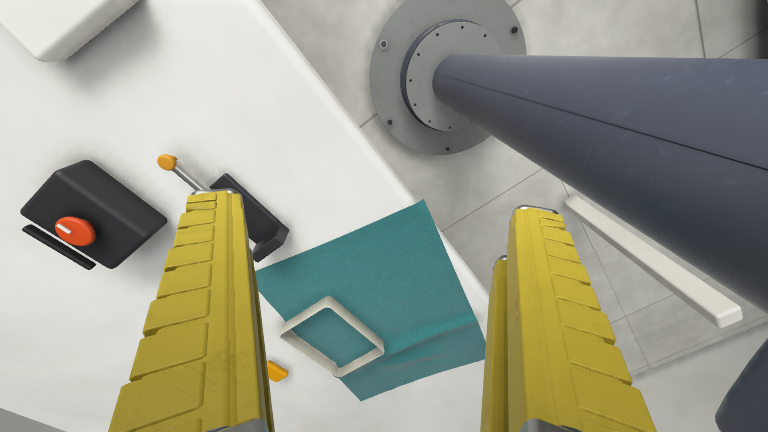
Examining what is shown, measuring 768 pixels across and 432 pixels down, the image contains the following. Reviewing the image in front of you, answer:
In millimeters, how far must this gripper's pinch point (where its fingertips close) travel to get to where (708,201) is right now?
208

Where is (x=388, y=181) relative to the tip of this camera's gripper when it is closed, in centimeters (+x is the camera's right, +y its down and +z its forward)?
(0.9, -6.3, 31.3)

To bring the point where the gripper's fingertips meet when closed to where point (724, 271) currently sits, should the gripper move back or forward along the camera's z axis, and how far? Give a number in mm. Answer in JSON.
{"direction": "forward", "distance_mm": 41}

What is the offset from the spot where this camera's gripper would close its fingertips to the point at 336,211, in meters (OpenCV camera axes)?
(-0.075, -0.017, 0.332)

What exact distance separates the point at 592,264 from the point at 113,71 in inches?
73.87

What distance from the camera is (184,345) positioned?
63mm

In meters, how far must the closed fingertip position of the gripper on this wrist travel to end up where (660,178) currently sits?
0.22

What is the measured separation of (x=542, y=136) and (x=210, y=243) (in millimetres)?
375

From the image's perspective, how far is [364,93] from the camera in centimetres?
106.3

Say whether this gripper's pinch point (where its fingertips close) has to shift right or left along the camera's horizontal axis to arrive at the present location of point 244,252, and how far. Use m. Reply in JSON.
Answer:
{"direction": "left", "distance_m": 0.042}

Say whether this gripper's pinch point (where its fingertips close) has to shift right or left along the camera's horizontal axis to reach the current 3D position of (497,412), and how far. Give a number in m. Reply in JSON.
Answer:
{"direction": "right", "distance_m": 0.036}

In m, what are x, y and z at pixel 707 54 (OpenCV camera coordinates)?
(1.170, -0.584, 1.067)

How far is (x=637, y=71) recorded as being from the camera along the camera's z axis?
267 millimetres

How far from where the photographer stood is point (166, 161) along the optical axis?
38.5 centimetres

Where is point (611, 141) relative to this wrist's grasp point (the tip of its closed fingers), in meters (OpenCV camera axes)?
(0.200, -0.074, 0.110)

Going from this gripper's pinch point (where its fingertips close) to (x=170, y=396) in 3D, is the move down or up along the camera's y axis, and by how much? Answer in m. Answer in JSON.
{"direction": "down", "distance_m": 0.024}

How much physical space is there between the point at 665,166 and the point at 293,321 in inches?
22.52

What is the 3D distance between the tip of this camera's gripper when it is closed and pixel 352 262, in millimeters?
394

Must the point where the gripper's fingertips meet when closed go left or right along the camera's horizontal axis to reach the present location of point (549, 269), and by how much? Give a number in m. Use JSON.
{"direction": "right", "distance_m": 0.057}

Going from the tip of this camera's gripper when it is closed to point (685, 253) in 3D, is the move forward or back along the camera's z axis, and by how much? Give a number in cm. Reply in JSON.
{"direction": "forward", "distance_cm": 6.9}
